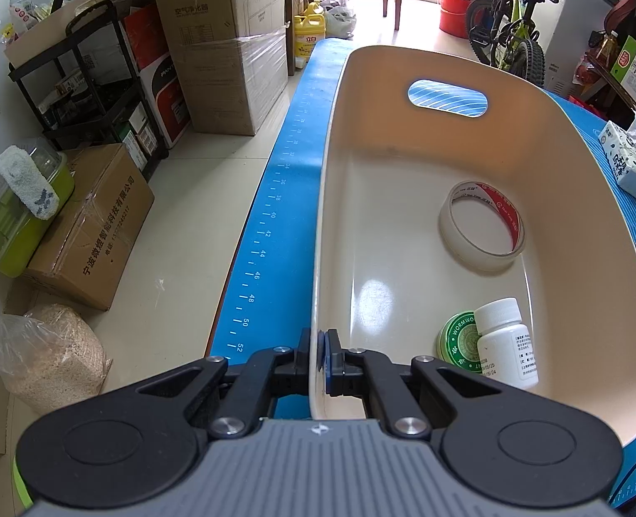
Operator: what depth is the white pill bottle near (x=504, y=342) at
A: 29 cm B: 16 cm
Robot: B
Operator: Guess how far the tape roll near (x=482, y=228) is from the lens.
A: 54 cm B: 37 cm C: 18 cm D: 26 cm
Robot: D
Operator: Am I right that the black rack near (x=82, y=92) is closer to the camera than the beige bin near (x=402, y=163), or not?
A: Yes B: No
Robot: B
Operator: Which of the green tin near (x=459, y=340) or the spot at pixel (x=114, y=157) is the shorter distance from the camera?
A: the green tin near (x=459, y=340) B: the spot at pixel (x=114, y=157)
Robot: A
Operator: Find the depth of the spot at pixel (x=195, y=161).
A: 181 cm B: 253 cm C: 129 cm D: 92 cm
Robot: D
